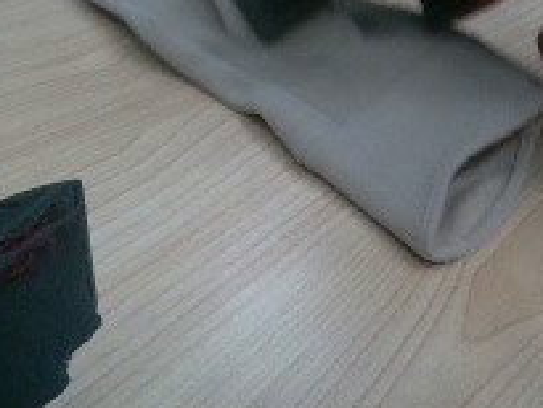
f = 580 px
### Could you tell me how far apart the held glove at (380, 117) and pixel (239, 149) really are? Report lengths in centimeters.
5.1 cm

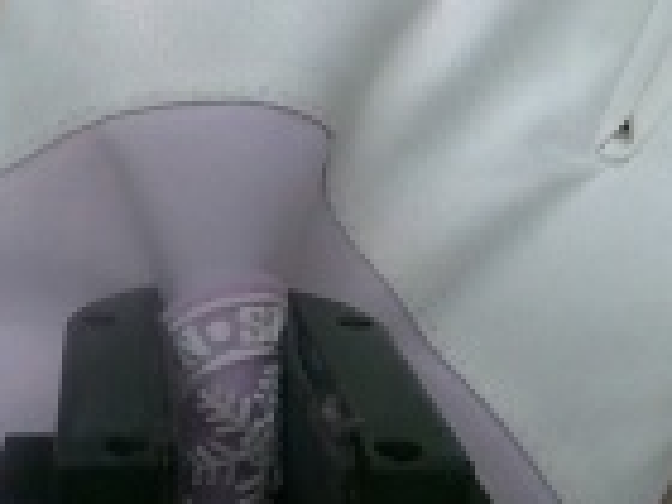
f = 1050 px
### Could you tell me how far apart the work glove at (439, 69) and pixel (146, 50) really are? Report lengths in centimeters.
4.1 cm

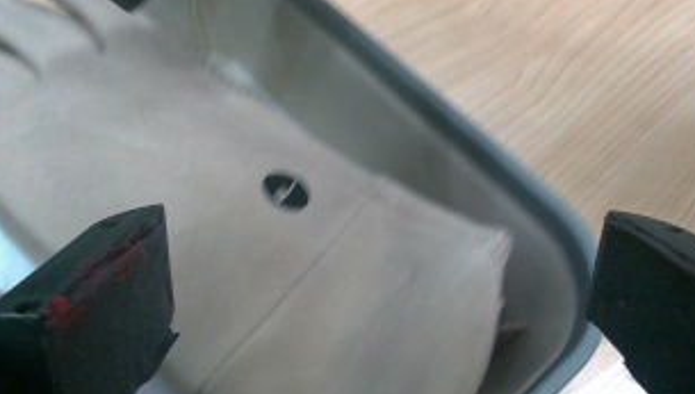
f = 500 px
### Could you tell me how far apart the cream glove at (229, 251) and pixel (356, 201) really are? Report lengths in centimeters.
4.2 cm

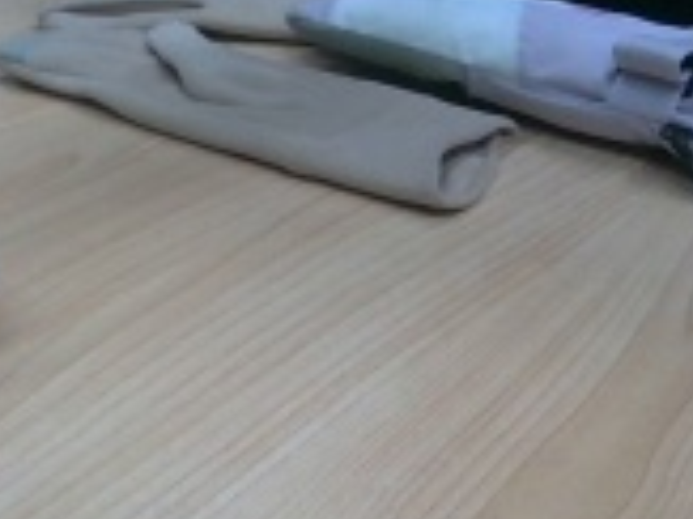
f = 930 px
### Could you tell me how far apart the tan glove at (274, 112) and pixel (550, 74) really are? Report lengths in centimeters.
10.7 cm

